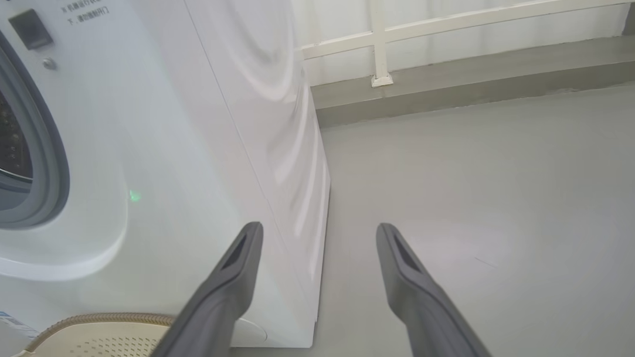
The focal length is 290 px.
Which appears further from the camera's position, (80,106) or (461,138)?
(461,138)

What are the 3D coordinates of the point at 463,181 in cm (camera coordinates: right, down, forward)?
(33.7, 0.8, 67.8)

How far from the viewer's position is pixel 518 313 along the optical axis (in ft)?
1.35

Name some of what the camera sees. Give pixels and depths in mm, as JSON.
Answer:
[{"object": "blue label sticker", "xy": [1, 317], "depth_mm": 451}, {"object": "dark square fitting", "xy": [30, 27], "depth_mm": 188}, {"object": "grey gasket", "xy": [50, 149], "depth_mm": 245}, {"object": "white railing", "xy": [463, 20], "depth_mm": 957}, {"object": "washing machine", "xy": [200, 121], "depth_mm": 207}, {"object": "grey floor", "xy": [493, 208], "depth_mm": 592}]

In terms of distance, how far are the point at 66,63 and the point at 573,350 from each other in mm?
624

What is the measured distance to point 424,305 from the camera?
72 millimetres

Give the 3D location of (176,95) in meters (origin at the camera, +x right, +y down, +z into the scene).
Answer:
(-0.093, -0.054, 0.191)

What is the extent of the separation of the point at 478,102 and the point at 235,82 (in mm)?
923

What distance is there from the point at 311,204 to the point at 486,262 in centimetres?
32.4

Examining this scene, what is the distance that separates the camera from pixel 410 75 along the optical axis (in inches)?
43.28

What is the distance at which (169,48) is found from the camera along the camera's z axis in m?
0.18

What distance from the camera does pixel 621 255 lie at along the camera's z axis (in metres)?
0.45

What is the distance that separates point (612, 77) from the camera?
2.845 feet

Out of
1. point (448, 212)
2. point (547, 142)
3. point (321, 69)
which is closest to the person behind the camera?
point (448, 212)

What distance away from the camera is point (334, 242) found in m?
0.60

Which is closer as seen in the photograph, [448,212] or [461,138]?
[448,212]

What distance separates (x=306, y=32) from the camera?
1.04 meters

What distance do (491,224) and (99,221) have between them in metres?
0.63
